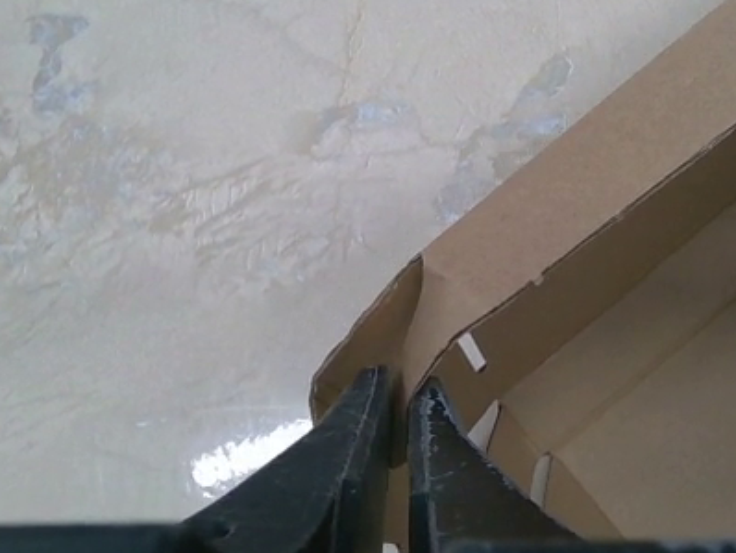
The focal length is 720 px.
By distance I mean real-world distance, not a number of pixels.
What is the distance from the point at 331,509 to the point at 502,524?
1.9cm

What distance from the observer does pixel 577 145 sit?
145mm

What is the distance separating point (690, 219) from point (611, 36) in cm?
10.1

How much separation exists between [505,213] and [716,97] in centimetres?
4.9

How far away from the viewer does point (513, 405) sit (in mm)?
268

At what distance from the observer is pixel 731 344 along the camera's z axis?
0.26 m

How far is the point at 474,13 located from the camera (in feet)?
1.06

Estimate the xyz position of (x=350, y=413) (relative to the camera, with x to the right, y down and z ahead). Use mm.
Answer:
(-3, 22, 119)

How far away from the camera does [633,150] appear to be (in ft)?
0.46

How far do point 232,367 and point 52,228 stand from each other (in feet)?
0.37

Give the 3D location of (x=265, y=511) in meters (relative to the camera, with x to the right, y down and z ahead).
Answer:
(-0.011, 0.026, 0.082)

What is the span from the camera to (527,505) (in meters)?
0.08

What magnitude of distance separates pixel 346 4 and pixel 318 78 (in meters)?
0.04

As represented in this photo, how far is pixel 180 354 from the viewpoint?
0.32m

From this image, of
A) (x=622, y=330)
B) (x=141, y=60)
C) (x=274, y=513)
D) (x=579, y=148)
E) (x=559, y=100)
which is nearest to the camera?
(x=274, y=513)

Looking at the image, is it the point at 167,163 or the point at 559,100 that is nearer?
the point at 559,100

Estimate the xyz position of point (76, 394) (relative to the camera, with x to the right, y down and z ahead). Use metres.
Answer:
(-0.124, 0.051, 0.321)

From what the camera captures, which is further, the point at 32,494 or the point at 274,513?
the point at 32,494

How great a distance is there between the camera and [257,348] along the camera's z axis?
0.31 m

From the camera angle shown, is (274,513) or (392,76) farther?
(392,76)

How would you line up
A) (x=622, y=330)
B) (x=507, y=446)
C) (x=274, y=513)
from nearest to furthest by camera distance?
(x=274, y=513)
(x=507, y=446)
(x=622, y=330)

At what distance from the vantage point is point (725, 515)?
243 mm

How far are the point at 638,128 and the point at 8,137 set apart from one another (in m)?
0.32
